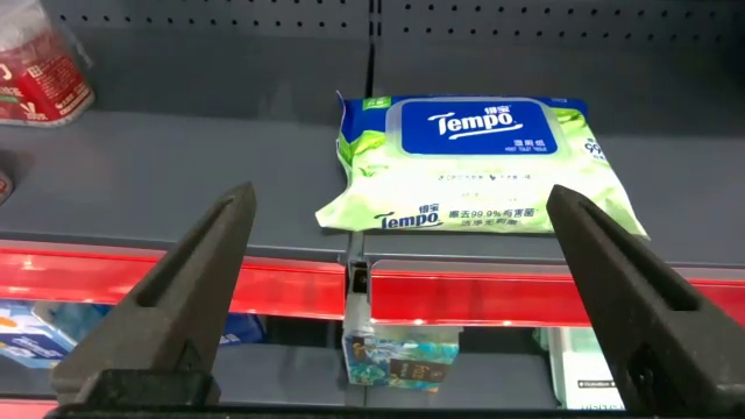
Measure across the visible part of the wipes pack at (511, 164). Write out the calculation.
Physical size ≈ 16.8 cm
Edges: (341, 162), (608, 166)
Size in the image = √((608 − 341)² + (166 − 162)²) = 267 px
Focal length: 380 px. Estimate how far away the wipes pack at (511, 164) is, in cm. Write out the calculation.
Depth = focal length × physical size ÷ size in the image = 380 × 16.8 ÷ 267 = 23.9 cm
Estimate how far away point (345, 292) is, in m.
0.25
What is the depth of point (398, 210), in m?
0.24
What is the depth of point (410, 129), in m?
0.25
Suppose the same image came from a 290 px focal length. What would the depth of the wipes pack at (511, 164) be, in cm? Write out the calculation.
Depth = focal length × physical size ÷ size in the image = 290 × 16.8 ÷ 267 = 18.2 cm
